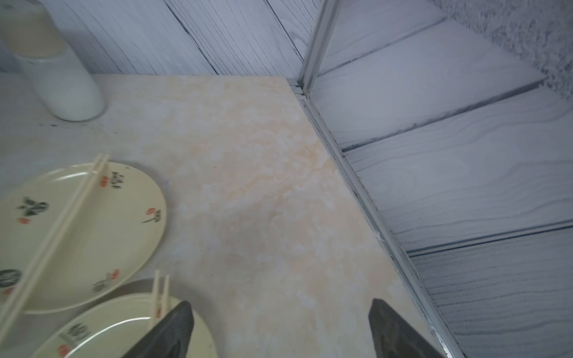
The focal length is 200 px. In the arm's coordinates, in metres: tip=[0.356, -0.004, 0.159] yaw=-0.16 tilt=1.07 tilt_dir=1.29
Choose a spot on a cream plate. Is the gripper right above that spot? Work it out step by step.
Cream plate: pixel (110, 242)
Where the gripper would land: (253, 322)
Gap right in the picture ≈ -0.159 m
Gap up in the picture ≈ 0.063 m
Picture right, in the arm's axes = (cos(yaw), sin(yaw)) = (cos(-0.16), sin(-0.16)) = (0.987, -0.159)
Picture up, in the arm's axes = (-sin(yaw), cos(yaw)) = (0.159, 0.987)
Move = gap right · picture right + gap up · picture up = -0.159 · (0.987, -0.159) + 0.063 · (0.159, 0.987) = (-0.147, 0.087) m
Goal = tip + move = (0.356, -0.004) + (-0.147, 0.087) = (0.209, 0.083) m
Length of the move = √((-0.147)² + 0.087²) = 0.171 m
Lined up (within 0.02 m)? 0.171 ≥ 0.02, so no
